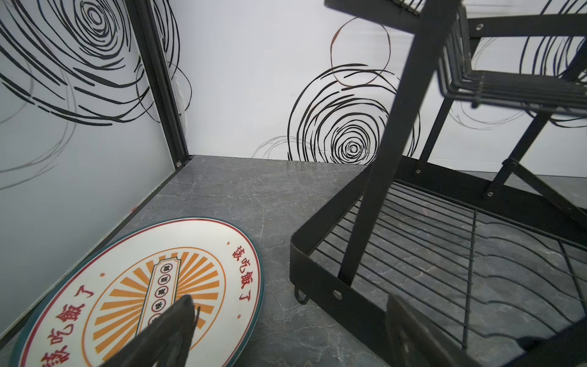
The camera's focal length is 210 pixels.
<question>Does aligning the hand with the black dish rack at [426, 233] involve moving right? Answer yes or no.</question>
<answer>yes</answer>
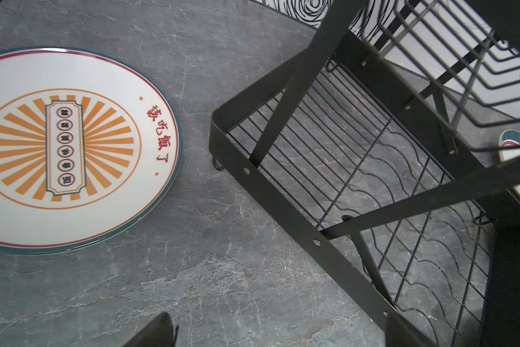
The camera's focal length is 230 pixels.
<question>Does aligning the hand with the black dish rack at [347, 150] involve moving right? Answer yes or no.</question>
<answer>yes</answer>
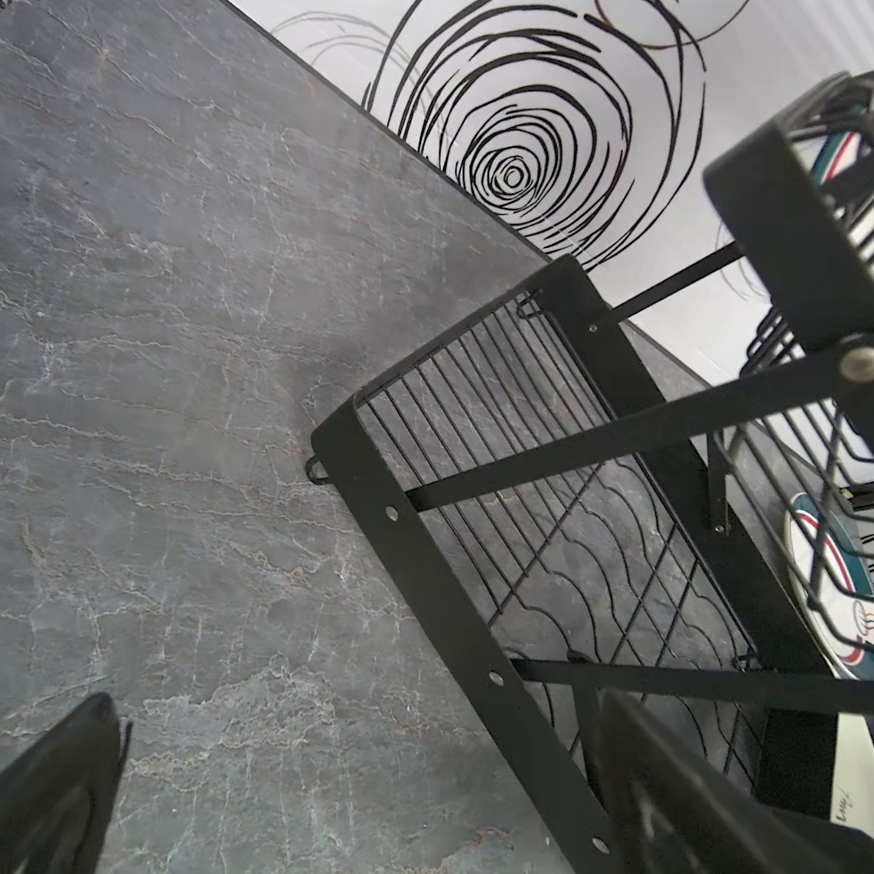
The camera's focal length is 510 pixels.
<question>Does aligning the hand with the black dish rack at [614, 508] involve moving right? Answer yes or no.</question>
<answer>yes</answer>
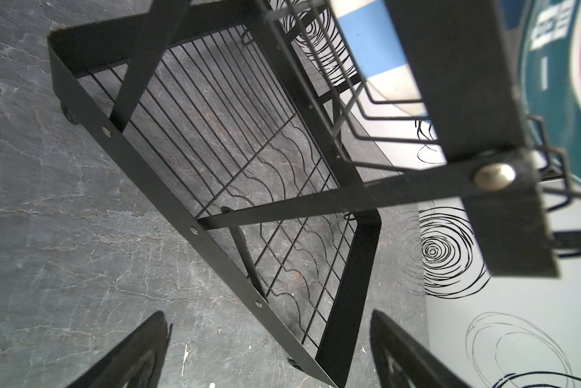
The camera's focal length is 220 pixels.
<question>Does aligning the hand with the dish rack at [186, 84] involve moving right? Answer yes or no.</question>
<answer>no</answer>
